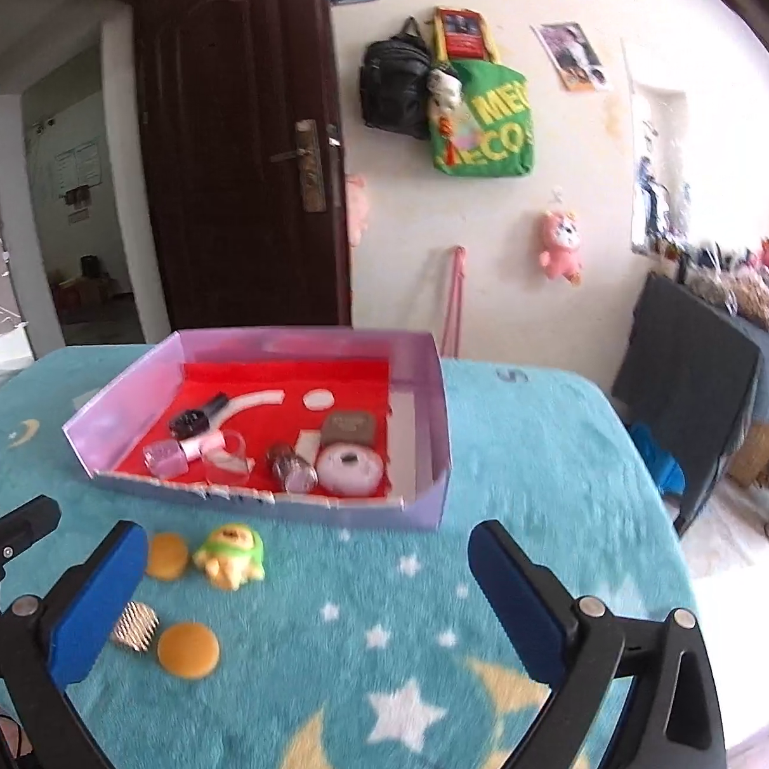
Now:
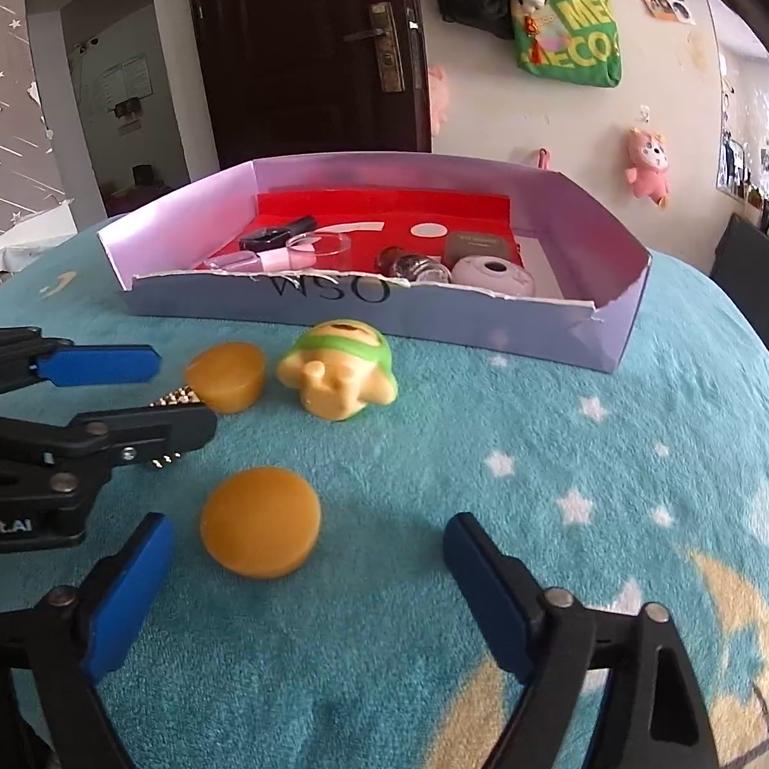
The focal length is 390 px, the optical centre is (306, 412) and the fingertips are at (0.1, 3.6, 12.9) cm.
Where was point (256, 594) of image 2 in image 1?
[190, 685]
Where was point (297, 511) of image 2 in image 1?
[206, 645]
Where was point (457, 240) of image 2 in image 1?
[330, 423]
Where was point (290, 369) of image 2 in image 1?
[200, 560]
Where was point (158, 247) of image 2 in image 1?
[109, 432]
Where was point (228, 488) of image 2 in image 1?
[170, 633]
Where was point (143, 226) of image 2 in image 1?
[97, 414]
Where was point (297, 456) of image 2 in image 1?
[208, 610]
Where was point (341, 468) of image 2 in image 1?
[233, 617]
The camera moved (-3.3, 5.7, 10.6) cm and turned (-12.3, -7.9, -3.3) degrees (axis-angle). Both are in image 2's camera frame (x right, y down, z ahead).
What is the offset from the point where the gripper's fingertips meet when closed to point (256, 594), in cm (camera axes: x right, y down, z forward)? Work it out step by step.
Match in image 1: (190, 685)
Lens distortion: too large to triangulate
Estimated depth ≈ 11.1 cm
Right of the camera ≈ -1.6 cm
Down from the camera ≈ 5.7 cm
Offset = (right, down, depth) - fingertips = (-1.6, 5.7, 11.1) - (0.1, 3.6, 12.9) = (-1.7, 2.1, -1.8) cm
Would closing now pinch that exact spot? maybe
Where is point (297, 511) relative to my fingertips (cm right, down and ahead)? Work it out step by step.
Match in image 1: (206, 645)
Lens distortion: too large to triangulate
Estimated depth ≈ 11.3 cm
Right of the camera = (x - centre x) * depth / focal length = (297 - 306) * 11.3 / 390 = -0.3 cm
Down from the camera = (y - centre y) * depth / focal length = (511 - 412) * 11.3 / 390 = 2.9 cm
Offset = (right, down, depth) - fingertips = (-0.3, 2.9, 11.3) - (0.1, 3.6, 12.9) = (-0.4, -0.7, -1.6) cm
Would closing now pinch that exact spot? maybe
